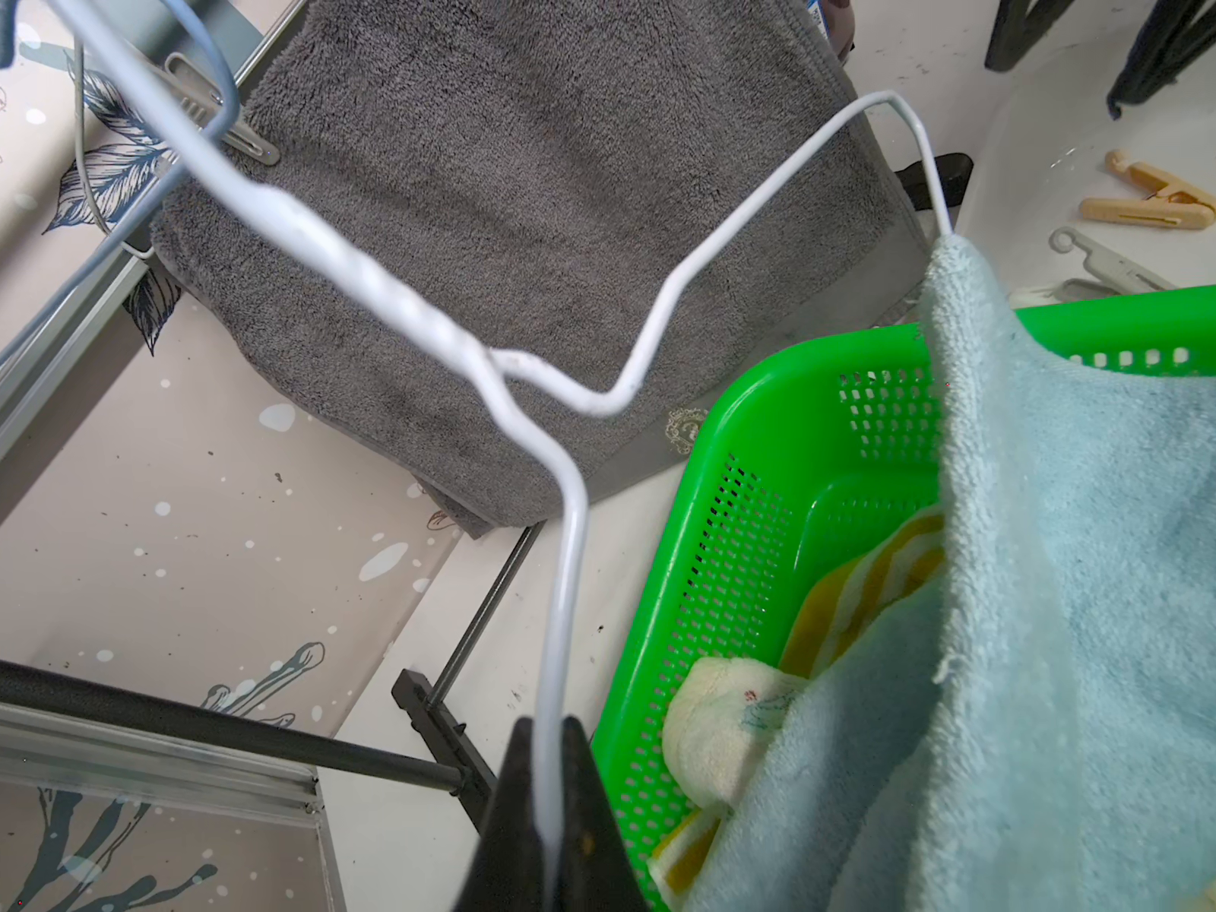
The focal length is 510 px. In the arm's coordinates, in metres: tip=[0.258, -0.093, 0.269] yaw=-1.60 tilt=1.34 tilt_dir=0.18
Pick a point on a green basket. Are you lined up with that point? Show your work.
Green basket: at (791, 358)
Spot straight below the gripper: (833, 850)
Gap right in the picture ≈ 0.059 m (as if seen from straight overhead; perspective puts the point's pixel left of the landing spot)
Gap up in the picture ≈ 0.223 m
Picture right, in the arm's axes = (cos(yaw), sin(yaw)) = (cos(-1.60), sin(-1.60)) = (-0.029, -1.000)
Picture up, in the arm's axes = (-sin(yaw), cos(yaw)) = (1.000, -0.029)
Move = gap right · picture right + gap up · picture up = 0.059 · (-0.029, -1.000) + 0.223 · (1.000, -0.029) = (0.221, -0.065) m
Target = tip + move = (0.258, -0.093) + (0.221, -0.065) = (0.479, -0.158) m
Length of the move = √(0.221² + (-0.065)²) = 0.230 m
Lined up (within 0.02 m)? 0.230 ≥ 0.02, so no
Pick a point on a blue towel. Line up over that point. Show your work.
Blue towel: at (1083, 553)
Spot straight below the gripper: (833, 850)
Gap right in the picture ≈ 0.112 m
Gap up in the picture ≈ 0.077 m
Picture right, in the arm's axes = (cos(yaw), sin(yaw)) = (cos(-1.60), sin(-1.60)) = (-0.029, -1.000)
Picture up, in the arm's axes = (-sin(yaw), cos(yaw)) = (1.000, -0.029)
Move = gap right · picture right + gap up · picture up = 0.112 · (-0.029, -1.000) + 0.077 · (1.000, -0.029) = (0.074, -0.114) m
Target = tip + move = (0.258, -0.093) + (0.074, -0.114) = (0.332, -0.207) m
Length of the move = √(0.074² + (-0.114)²) = 0.136 m
Lined up already (within 0.02 m)? 0.136 ≥ 0.02, so no
